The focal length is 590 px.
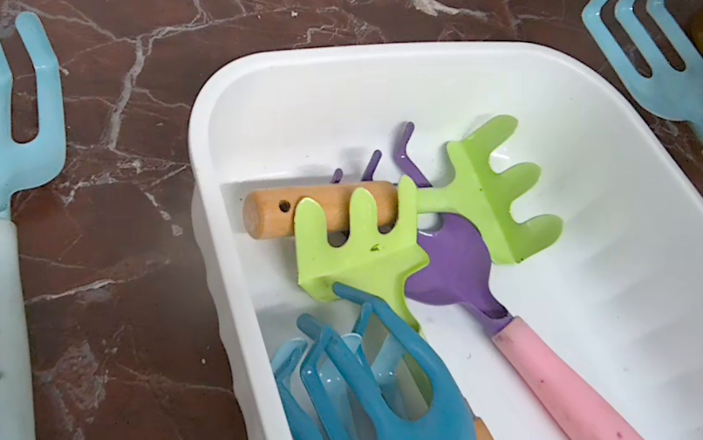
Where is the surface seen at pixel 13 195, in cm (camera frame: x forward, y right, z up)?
(24.2, -15.4, 1.0)

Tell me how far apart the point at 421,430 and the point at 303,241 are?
8.9 centimetres

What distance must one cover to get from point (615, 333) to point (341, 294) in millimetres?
165

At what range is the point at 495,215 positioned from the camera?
361 millimetres

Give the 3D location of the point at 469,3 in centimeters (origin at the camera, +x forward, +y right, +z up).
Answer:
(48.2, 8.7, 15.9)

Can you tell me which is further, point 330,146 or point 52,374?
point 330,146

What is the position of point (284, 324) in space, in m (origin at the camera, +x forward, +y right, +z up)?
(0.278, -0.033, -0.045)

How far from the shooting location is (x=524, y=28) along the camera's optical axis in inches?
19.46

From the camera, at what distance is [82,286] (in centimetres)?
24.5

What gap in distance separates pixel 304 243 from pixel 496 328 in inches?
4.16

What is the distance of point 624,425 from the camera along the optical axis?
30.5 cm

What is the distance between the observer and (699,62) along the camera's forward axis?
40.6 cm

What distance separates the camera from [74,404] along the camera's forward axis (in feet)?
0.728

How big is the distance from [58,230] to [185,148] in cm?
8.2

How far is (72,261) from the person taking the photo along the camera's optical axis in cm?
24.8

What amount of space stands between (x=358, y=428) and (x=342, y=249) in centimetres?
7.7

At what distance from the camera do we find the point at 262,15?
0.382 metres

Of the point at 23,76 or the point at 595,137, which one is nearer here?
the point at 23,76

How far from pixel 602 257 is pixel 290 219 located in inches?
7.29

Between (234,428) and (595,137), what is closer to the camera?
(234,428)

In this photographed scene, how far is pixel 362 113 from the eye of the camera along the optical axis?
324 millimetres

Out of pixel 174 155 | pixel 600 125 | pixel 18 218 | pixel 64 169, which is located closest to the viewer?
pixel 18 218

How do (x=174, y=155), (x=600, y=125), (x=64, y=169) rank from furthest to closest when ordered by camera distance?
(x=600, y=125), (x=174, y=155), (x=64, y=169)
